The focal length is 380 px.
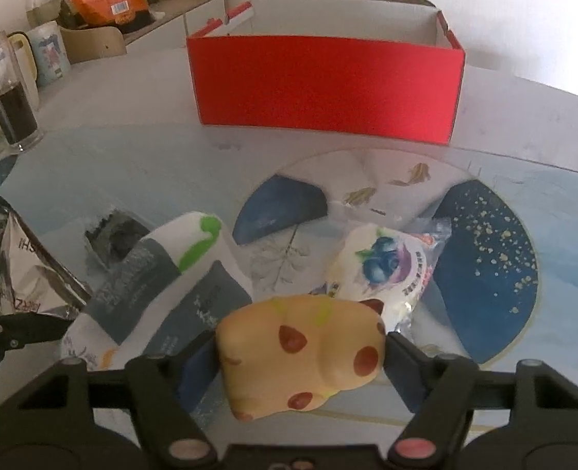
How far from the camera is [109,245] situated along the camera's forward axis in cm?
26.9

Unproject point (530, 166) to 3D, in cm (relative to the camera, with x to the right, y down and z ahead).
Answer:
(25.6, -7.5, 34.5)

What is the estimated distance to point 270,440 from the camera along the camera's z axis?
0.184 metres

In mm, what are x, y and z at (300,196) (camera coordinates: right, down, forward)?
(9, -33, 323)

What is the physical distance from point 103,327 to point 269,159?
24.7cm

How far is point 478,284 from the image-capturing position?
247mm

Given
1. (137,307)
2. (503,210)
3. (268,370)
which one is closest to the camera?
(268,370)

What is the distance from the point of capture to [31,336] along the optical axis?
0.161 meters

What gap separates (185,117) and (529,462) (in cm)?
46.8

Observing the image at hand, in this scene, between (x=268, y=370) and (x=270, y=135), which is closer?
(x=268, y=370)

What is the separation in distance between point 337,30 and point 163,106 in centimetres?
26.5

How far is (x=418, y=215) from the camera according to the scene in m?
0.298

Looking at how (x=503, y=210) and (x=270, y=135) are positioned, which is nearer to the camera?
(x=503, y=210)

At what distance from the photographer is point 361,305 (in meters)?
0.133

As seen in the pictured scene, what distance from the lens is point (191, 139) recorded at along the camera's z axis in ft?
1.322

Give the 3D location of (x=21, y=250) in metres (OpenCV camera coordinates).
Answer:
(-0.149, 0.007, 0.177)

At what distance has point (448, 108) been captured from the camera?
0.340m

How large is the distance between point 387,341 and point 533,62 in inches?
52.64

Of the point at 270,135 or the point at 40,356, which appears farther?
the point at 270,135

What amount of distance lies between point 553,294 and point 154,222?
0.324 m

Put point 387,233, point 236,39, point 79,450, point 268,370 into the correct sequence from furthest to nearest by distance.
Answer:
point 236,39, point 387,233, point 268,370, point 79,450

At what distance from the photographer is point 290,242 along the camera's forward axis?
28.5cm

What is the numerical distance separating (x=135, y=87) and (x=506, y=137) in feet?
1.743
